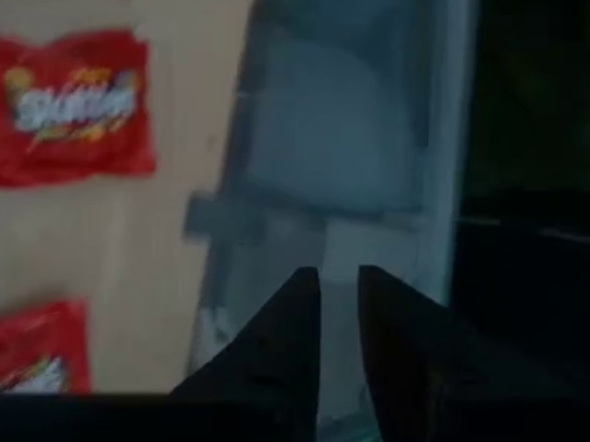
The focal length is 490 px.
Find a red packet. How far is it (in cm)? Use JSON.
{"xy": [63, 123], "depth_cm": 20.8}
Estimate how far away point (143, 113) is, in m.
0.239
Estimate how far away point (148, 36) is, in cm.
24.8
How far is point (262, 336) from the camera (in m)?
0.071
